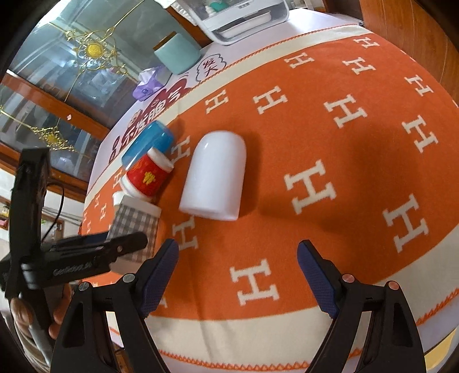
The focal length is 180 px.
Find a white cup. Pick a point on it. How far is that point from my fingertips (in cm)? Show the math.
Where the fingertips would meet: pixel (238, 245), depth ≈ 12.9 cm
White cup: pixel (212, 190), depth ≈ 16.6 cm
Forward = object depth − fingertip depth = 16.6 − 12.9 = 3.7 cm
Right of the fingertips ≈ -2.4 cm
Down from the fingertips ≈ -4.2 cm
Distance = √(forward² + right² + down²) = √(3.7² + (-2.4)² + (-4.2)²) = 6.1 cm
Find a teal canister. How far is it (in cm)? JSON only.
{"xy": [180, 56], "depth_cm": 38.2}
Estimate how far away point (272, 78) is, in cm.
24.7
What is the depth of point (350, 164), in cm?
15.7
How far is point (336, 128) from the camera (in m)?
0.17
